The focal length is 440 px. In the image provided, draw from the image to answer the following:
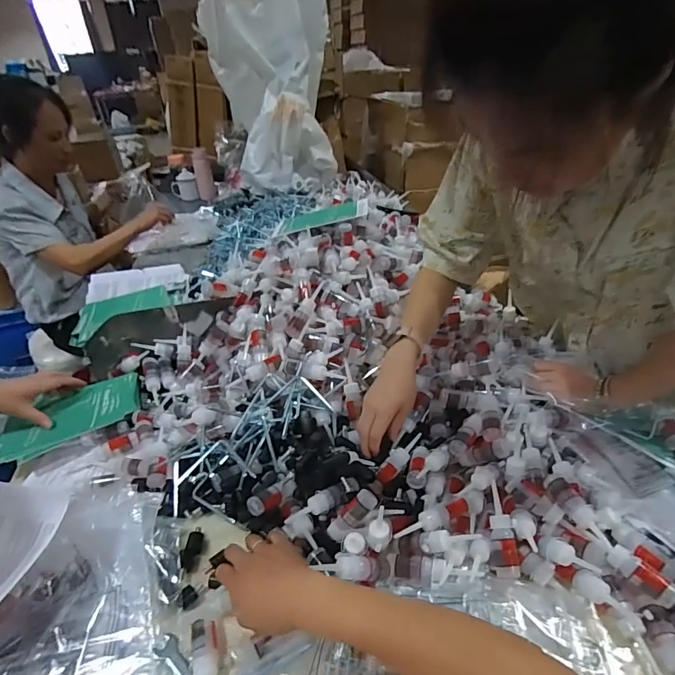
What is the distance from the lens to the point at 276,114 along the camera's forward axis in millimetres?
1504

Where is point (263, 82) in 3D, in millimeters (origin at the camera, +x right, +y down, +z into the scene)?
(-237, -815, 1579)

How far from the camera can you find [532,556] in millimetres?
470

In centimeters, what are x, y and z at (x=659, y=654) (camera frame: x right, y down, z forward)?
(31.9, 31.5, 38.3)

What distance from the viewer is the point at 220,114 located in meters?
2.650

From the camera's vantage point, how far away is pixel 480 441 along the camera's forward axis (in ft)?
1.931

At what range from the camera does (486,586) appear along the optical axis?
460mm

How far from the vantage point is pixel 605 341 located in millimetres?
662

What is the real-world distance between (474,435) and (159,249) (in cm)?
117.5

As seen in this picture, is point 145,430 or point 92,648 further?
point 145,430

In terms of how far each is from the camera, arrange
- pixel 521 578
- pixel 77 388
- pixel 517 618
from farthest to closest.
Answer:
pixel 77 388 > pixel 521 578 > pixel 517 618

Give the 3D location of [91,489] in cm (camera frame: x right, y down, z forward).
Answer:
(-35.7, 22.6, 62.6)

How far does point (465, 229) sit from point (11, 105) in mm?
1319

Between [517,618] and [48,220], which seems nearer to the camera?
[517,618]

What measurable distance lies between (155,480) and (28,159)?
1.173 meters

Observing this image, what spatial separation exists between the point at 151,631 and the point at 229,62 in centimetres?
162.8

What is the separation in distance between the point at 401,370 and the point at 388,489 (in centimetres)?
17.1

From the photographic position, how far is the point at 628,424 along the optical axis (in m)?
0.659

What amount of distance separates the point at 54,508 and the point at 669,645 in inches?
26.54

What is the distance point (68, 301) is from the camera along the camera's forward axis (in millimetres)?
1481

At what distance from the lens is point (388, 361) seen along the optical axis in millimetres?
651

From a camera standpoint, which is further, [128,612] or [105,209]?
[105,209]

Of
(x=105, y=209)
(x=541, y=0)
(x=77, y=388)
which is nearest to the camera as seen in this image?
(x=541, y=0)
